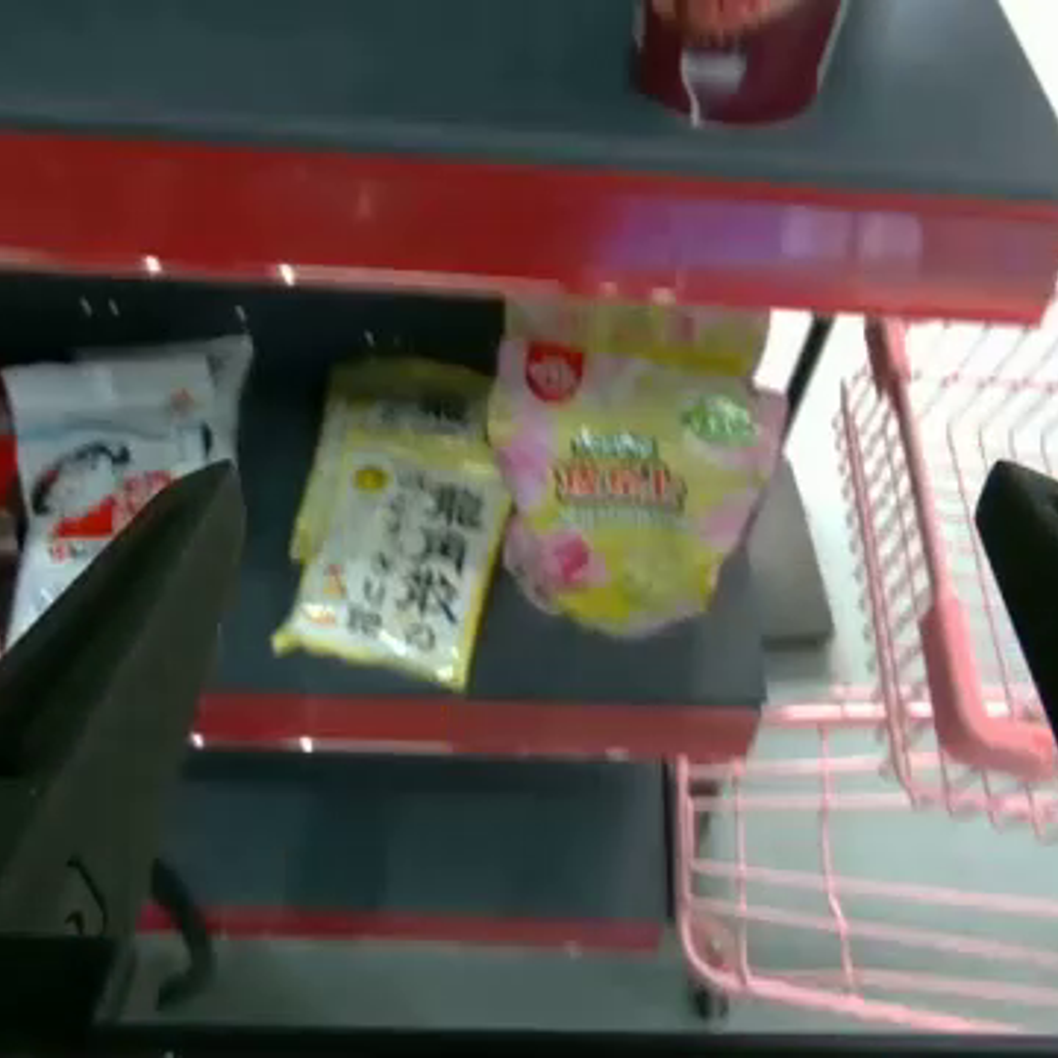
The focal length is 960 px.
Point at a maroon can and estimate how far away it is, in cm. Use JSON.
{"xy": [727, 54], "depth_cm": 28.7}
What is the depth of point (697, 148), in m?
0.298
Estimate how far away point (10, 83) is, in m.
0.298
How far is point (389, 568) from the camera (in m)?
0.662
